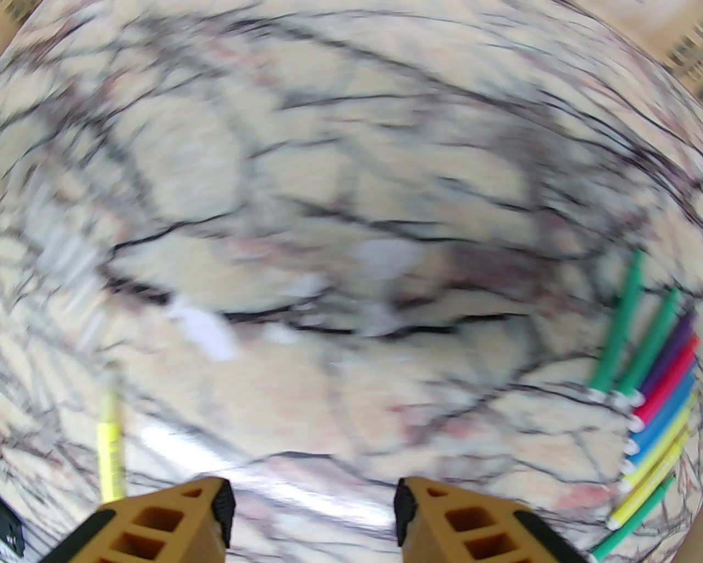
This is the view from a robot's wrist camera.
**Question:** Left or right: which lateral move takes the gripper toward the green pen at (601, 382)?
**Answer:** Right.

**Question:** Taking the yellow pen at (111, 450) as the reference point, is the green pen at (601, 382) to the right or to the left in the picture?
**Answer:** Right.

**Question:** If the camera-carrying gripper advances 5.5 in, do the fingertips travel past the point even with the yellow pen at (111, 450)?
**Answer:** Yes.

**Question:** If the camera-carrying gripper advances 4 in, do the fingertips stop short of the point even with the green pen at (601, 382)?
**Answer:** No.

